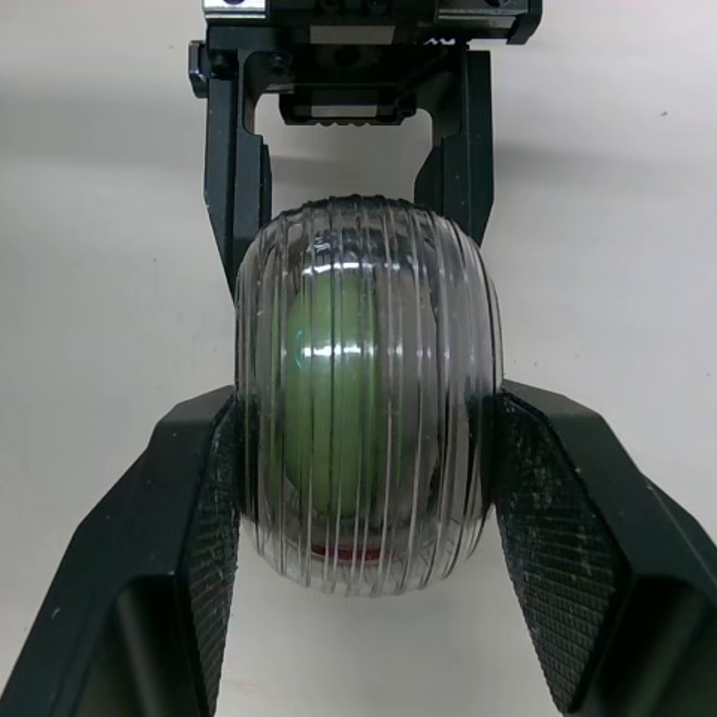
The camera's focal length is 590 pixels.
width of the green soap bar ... 1.3 centimeters.
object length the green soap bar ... 3.4 centimeters.
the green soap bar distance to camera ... 8.3 centimeters.
